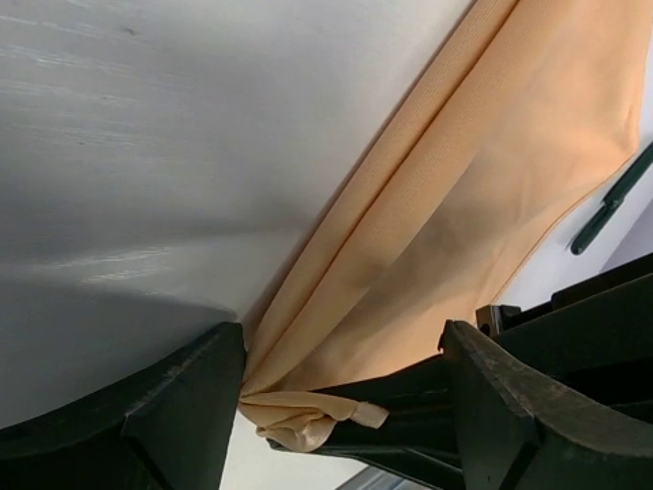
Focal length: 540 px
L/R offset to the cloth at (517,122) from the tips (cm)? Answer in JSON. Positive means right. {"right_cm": 6.7}
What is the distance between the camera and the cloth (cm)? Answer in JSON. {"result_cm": 20.8}
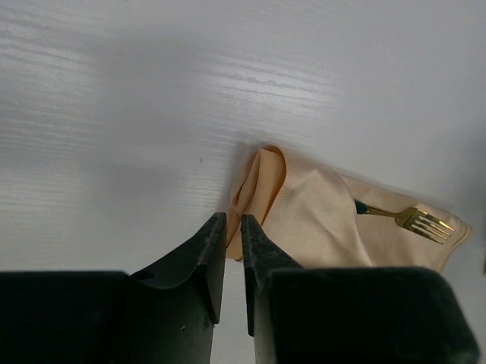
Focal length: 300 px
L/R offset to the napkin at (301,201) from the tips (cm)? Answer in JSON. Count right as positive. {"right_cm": 4.6}
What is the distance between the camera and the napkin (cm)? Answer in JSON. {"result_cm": 21.3}
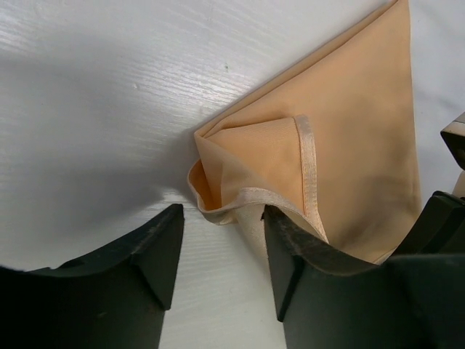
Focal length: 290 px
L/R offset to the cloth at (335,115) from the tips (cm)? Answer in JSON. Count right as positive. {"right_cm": 8.1}
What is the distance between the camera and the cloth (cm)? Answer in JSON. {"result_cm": 21.1}
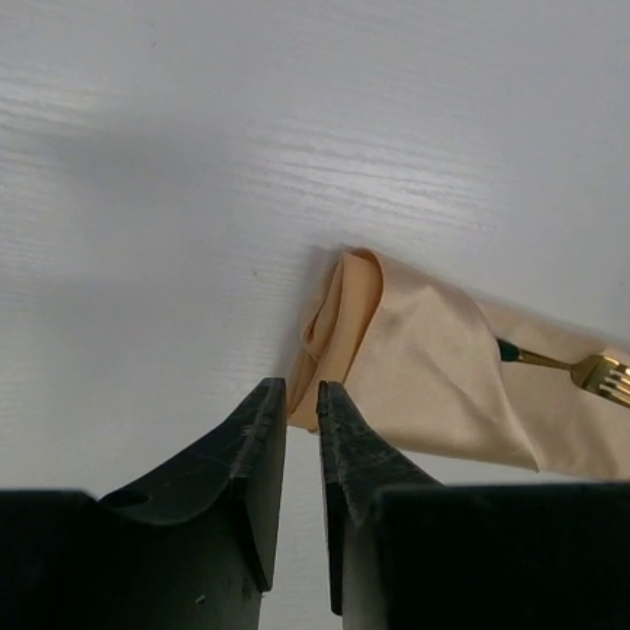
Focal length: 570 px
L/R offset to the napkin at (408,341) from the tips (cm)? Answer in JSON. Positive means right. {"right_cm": 4.6}
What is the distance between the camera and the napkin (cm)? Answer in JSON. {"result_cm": 26.6}
